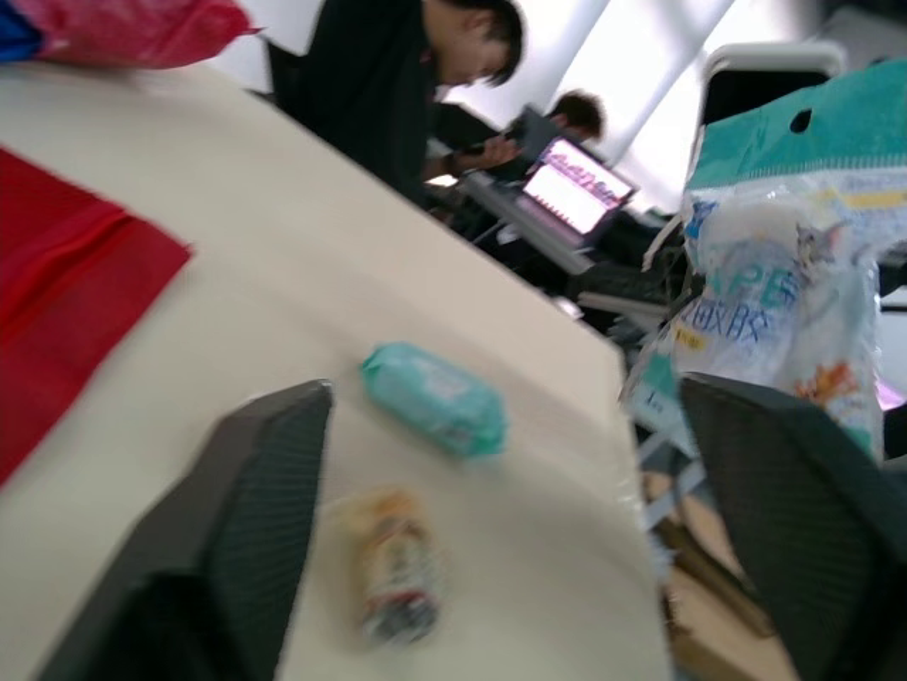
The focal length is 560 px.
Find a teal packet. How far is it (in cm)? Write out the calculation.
Pixel: (435, 396)
Edges: (373, 353), (503, 441)
Size in pixels = √((503 − 373)² + (441 − 353)²) = 157 px
Actual size ≈ 8.8 cm
Depth = focal length × actual size / size in pixels = 560 × 8.8 / 157 = 31.4 cm
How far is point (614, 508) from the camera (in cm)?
35.5
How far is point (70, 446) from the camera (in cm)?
18.1
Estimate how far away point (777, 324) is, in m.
0.153
